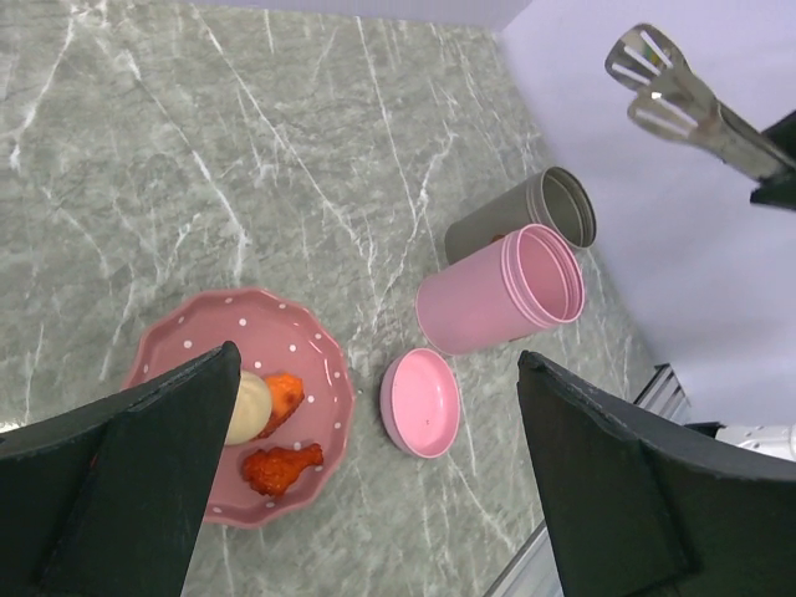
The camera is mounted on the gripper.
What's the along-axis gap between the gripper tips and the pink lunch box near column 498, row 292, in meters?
0.231 m
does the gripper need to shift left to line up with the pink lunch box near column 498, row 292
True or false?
false
